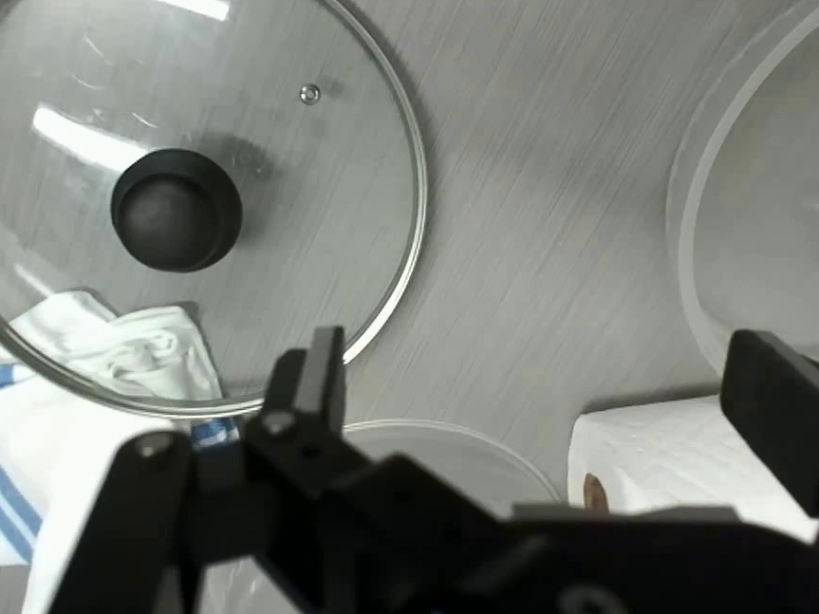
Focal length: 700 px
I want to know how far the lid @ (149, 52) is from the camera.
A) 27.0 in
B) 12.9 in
B

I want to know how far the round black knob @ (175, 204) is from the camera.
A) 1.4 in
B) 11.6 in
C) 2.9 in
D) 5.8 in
B

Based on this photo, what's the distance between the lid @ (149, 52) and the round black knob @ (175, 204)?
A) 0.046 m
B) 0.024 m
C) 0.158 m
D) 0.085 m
D

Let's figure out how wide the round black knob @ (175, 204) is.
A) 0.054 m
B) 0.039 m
A

